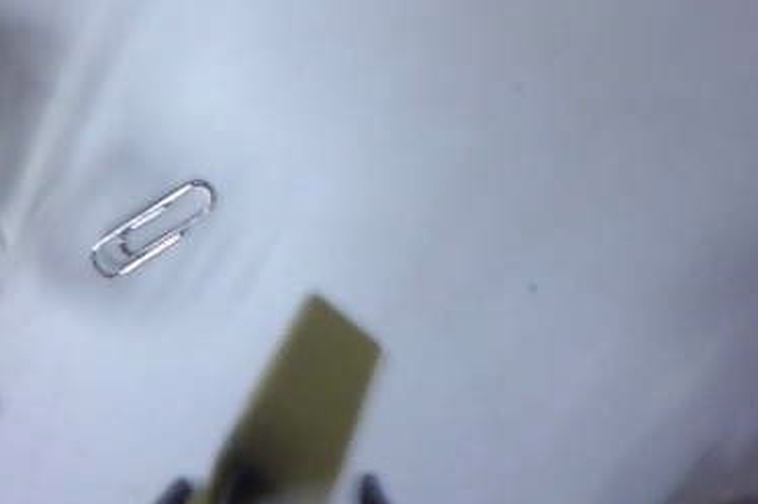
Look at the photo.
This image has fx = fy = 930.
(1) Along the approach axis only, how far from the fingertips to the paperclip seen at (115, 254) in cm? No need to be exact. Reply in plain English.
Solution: That'd be 8 cm.
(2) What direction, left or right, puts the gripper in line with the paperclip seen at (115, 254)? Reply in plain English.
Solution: Confirmed: left.
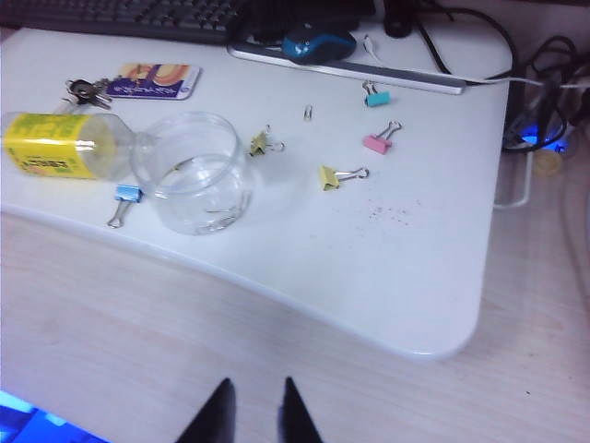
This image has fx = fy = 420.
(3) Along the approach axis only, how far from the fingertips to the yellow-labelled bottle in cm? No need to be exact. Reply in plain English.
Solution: That'd be 32 cm.
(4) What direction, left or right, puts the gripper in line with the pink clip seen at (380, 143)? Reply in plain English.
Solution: Confirmed: right.
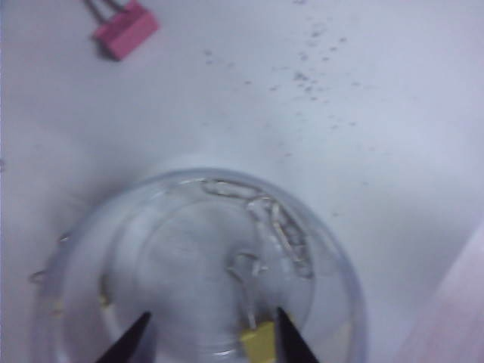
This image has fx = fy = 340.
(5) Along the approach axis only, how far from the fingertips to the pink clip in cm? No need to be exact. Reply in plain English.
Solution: That'd be 11 cm.
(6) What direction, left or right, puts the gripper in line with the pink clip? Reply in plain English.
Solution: Confirmed: left.
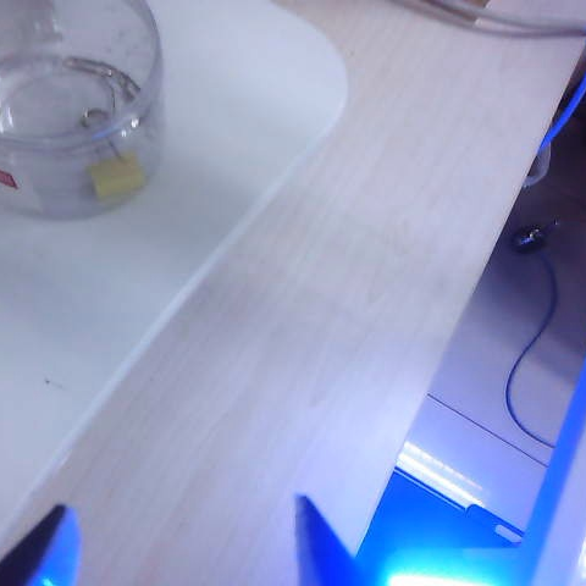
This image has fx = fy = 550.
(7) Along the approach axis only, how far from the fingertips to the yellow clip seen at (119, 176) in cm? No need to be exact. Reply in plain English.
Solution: That'd be 19 cm.
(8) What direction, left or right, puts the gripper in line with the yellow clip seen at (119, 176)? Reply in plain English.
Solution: Confirmed: left.
